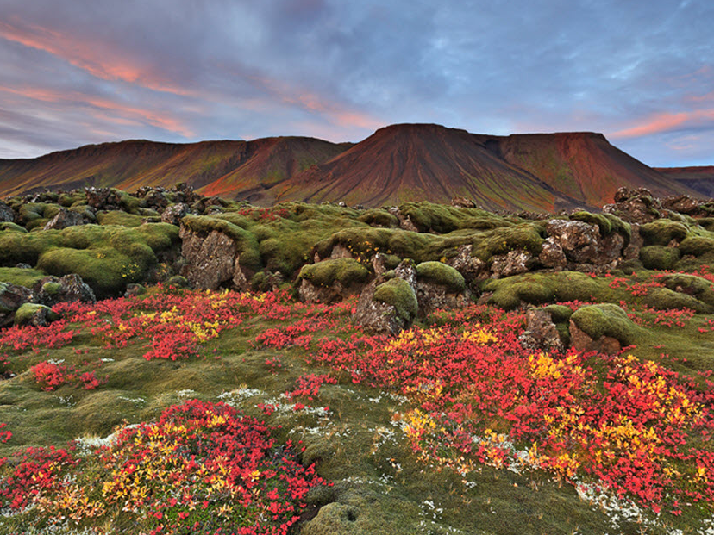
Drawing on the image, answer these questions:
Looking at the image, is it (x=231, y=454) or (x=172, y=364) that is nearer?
(x=231, y=454)

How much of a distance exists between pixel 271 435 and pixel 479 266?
25065mm

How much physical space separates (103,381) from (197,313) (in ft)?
35.0

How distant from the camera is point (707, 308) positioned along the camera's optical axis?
22.1 metres

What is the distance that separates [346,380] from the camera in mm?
17554

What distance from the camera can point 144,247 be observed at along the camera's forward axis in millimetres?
39632

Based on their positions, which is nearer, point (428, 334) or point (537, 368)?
point (537, 368)

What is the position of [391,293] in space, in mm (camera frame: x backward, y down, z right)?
(-24243, 1770, 2458)

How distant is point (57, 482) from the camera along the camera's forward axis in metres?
10.1

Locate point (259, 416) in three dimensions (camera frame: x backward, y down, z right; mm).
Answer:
(-14041, 5945, -3882)

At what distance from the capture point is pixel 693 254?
3288 centimetres

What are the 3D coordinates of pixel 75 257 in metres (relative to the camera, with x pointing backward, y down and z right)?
(-34.98, -1.11, -28.75)

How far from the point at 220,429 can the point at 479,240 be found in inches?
1171

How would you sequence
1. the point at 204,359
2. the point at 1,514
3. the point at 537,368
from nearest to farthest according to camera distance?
the point at 1,514 < the point at 537,368 < the point at 204,359

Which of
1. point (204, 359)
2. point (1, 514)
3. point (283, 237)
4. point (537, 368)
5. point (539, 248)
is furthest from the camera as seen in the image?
point (283, 237)

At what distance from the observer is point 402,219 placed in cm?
5035

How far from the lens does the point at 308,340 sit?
21968 millimetres

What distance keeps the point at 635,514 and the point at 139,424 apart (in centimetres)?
1618

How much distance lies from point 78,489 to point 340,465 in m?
7.29

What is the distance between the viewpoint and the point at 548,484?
10574 mm

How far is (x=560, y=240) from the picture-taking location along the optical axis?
33162 mm

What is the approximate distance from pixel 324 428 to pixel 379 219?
36.2 meters

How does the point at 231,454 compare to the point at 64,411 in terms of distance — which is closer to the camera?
the point at 231,454
